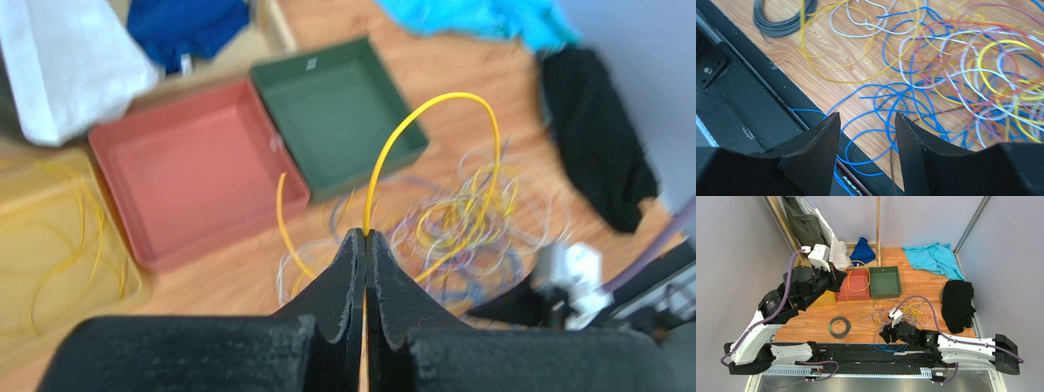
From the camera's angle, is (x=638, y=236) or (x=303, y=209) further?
(x=638, y=236)

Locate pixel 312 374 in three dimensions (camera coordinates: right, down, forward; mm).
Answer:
(-3, 16, 37)

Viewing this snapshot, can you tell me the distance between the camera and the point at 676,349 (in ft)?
0.950

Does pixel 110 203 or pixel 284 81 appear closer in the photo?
pixel 110 203

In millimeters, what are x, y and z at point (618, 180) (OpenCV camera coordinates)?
(444, -26, 667)

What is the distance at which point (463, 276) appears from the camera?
57.5 cm

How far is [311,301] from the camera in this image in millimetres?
86

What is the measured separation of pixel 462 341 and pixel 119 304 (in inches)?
19.29

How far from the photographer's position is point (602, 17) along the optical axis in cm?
74.9

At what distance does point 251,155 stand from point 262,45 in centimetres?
18.5

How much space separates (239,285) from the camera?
518 mm

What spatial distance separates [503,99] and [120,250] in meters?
0.614

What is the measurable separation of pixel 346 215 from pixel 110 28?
1.112 feet

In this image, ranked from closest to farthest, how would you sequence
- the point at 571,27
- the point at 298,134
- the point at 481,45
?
the point at 298,134 < the point at 481,45 < the point at 571,27

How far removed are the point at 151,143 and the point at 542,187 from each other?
579 mm

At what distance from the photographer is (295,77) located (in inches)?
24.63

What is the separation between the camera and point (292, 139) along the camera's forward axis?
60.2cm

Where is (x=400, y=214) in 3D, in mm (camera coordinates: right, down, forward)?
(75, 26, 593)

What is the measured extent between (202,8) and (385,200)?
36.9cm

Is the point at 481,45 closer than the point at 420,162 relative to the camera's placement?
No

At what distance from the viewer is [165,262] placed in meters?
0.472

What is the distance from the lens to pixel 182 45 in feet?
1.897

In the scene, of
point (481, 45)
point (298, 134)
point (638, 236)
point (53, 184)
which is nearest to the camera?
point (53, 184)
